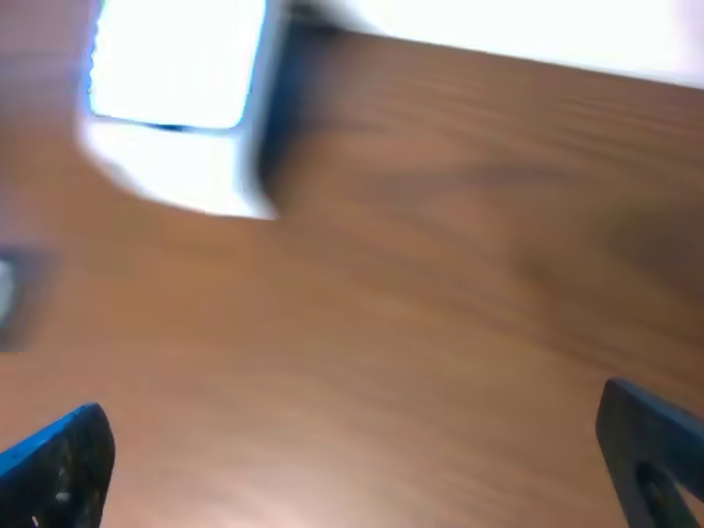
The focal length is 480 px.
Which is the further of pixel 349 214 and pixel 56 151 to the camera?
pixel 56 151

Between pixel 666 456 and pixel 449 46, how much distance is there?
29.0cm

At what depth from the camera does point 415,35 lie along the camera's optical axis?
0.32 metres

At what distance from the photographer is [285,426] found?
268mm

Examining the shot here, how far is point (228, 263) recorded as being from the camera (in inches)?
12.13

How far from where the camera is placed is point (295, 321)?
0.931 ft

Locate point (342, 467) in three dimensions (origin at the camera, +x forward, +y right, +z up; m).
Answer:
(0.253, -0.005, -0.108)

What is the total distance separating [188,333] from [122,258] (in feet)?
0.27

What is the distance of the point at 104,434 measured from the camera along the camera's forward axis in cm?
9.2

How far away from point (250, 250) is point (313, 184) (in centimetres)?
5.9

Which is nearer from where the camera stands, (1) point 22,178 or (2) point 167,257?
(2) point 167,257

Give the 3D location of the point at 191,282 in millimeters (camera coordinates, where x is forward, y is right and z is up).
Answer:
(312, -106, -12)

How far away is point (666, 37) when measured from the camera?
252 mm

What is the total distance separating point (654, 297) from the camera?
23.6 centimetres

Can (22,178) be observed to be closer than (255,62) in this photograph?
No

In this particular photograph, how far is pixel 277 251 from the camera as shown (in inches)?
11.82

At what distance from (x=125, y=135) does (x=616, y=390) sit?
0.923 ft
